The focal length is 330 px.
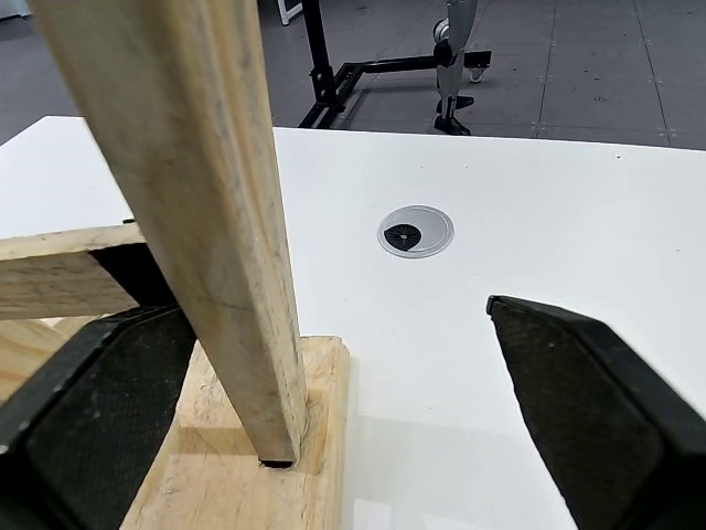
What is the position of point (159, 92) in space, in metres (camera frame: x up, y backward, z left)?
(0.029, -0.050, 0.028)

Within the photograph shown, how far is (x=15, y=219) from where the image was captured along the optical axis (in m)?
0.384

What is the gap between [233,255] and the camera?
6.9 centimetres

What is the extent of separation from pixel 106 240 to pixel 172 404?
1.65 inches

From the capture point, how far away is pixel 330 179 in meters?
0.324

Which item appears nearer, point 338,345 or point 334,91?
point 338,345

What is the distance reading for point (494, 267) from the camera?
23.2 centimetres

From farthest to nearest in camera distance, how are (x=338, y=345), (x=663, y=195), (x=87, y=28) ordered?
(x=663, y=195) > (x=338, y=345) > (x=87, y=28)

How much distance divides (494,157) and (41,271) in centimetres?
32.0

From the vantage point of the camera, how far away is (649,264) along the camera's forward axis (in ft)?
0.700

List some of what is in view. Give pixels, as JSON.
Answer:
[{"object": "round cable grommet", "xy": [416, 232]}]

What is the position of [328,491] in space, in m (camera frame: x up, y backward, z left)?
(-0.090, -0.147, 0.009)

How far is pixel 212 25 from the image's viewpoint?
0.050 m

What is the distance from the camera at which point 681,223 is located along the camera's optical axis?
0.742ft

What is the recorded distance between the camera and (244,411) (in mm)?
115

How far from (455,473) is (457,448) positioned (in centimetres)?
1.1

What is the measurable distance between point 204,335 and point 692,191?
0.334 m

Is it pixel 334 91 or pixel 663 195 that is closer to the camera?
pixel 663 195
